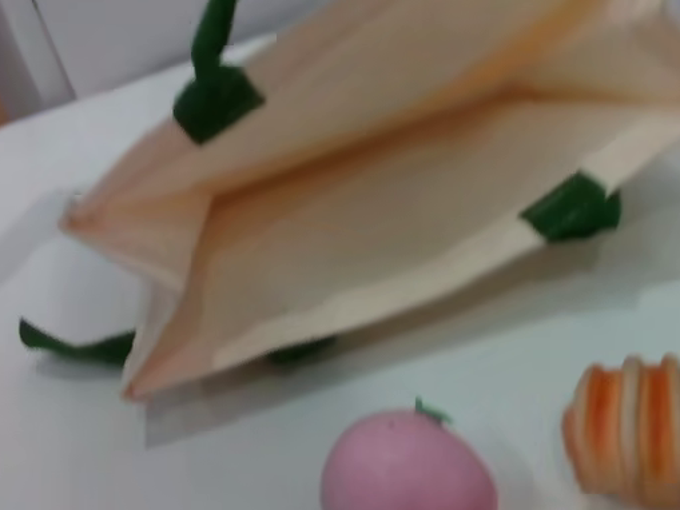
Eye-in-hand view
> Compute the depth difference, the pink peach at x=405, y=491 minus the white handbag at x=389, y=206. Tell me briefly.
-18.2cm, approximately.
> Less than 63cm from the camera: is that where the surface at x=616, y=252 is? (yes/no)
yes
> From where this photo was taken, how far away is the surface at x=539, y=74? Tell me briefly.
I'd say 45.9cm.
